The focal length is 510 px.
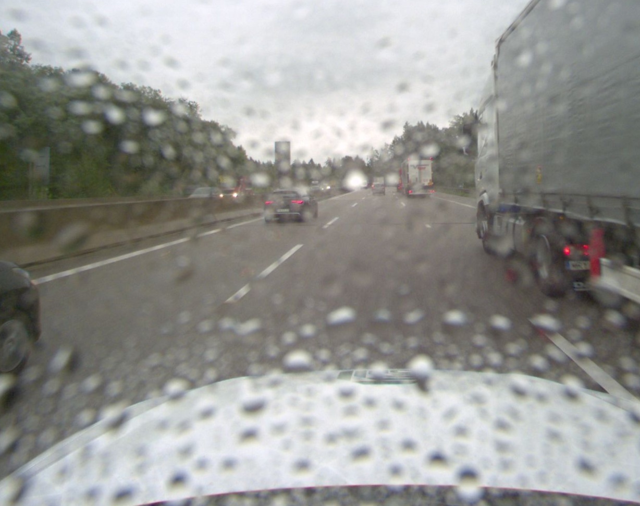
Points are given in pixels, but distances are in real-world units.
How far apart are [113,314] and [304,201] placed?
1285cm

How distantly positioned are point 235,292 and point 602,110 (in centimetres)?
518

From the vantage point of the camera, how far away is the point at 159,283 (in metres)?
8.19

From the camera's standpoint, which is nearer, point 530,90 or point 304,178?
point 530,90

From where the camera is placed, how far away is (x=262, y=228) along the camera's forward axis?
1869 centimetres

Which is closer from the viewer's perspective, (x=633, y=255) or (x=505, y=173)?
(x=633, y=255)

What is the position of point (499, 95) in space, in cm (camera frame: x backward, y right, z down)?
(-861, 330, -281)

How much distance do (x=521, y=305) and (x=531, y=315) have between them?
0.74 feet

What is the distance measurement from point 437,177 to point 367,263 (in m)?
41.4

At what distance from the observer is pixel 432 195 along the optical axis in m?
49.2

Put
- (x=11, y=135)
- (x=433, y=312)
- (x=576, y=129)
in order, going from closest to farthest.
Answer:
(x=576, y=129) < (x=433, y=312) < (x=11, y=135)

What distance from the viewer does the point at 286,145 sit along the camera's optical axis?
39.1 metres

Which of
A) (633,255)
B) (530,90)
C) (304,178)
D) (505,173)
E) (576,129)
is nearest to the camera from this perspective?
(633,255)

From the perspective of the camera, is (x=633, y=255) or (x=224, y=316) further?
(x=224, y=316)

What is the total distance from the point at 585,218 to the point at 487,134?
4755 millimetres

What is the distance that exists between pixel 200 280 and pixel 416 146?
43161 millimetres

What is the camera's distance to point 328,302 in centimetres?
670

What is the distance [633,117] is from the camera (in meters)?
3.94

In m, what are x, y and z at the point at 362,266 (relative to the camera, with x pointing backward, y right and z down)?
(-9.26, 0.83, 0.21)

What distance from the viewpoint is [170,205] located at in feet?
53.6

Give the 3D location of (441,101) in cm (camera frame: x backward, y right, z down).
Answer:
(-4706, 1213, -1459)

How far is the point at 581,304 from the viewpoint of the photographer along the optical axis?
5.29 meters

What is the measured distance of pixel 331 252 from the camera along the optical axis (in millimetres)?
11414
